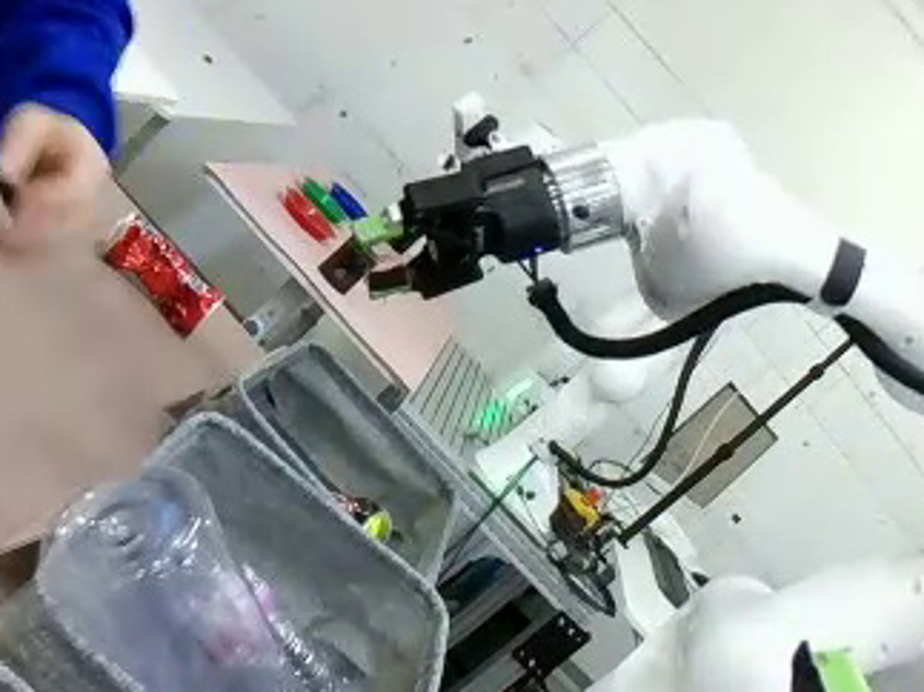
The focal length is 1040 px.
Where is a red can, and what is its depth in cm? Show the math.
Location: (161, 275)
Endpoints: (120, 236), (205, 321)
Apparent size = √((205 − 120)² + (321 − 236)²) = 120 px
True size ≈ 11.7 cm
Distance from the camera = focal length × true size ÷ apparent size = 1040 × 11.7 ÷ 120 = 101.4 cm
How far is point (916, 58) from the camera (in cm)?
270.8
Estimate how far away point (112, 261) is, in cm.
94.5
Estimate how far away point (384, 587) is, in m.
0.716
